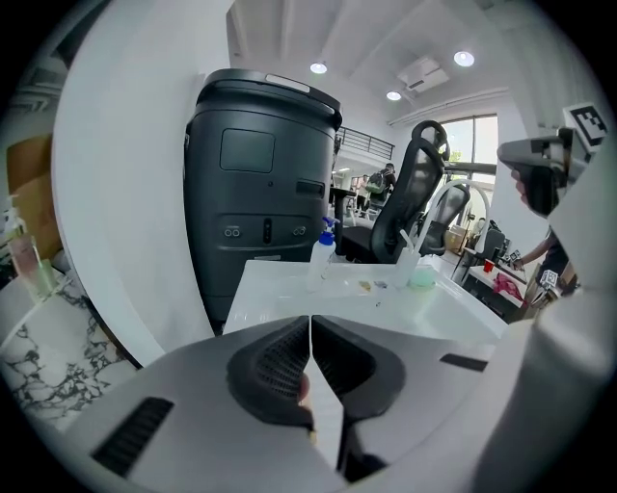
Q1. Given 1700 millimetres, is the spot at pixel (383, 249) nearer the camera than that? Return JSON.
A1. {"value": true}

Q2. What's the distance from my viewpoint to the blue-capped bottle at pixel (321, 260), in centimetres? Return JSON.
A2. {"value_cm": 30.5}

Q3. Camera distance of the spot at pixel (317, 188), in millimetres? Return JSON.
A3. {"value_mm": 511}

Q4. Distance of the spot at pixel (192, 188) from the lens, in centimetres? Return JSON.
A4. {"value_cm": 33.9}

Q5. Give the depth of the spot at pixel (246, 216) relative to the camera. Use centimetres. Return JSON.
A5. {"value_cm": 42.6}

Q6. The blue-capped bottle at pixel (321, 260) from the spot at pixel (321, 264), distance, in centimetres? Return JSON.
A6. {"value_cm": 0.9}

